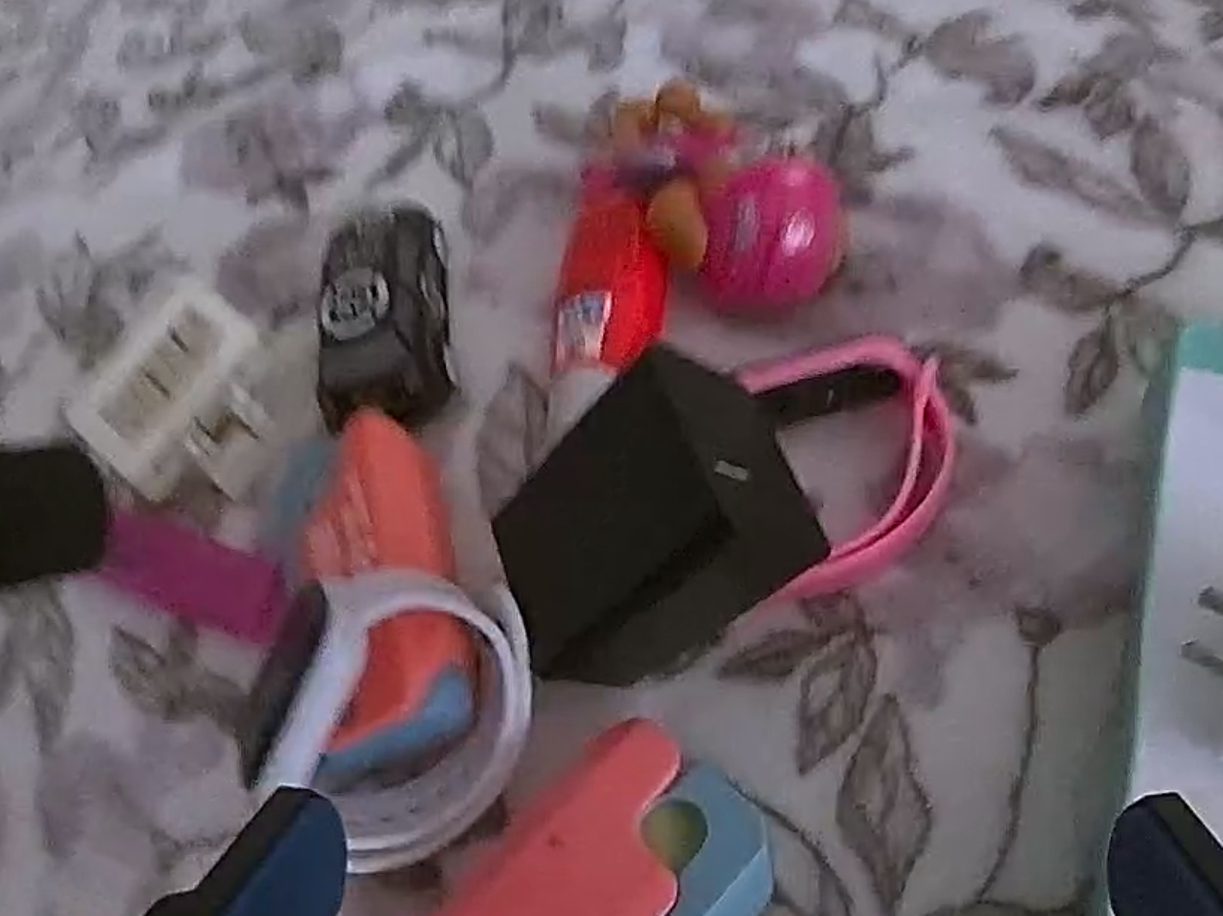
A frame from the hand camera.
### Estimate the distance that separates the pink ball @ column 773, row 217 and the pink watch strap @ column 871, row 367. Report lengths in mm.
About 38mm.

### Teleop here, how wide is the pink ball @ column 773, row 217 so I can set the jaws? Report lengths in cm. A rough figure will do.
About 3cm.

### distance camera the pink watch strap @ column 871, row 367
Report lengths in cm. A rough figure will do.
About 19cm.

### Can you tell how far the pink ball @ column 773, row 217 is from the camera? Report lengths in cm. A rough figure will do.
About 19cm.

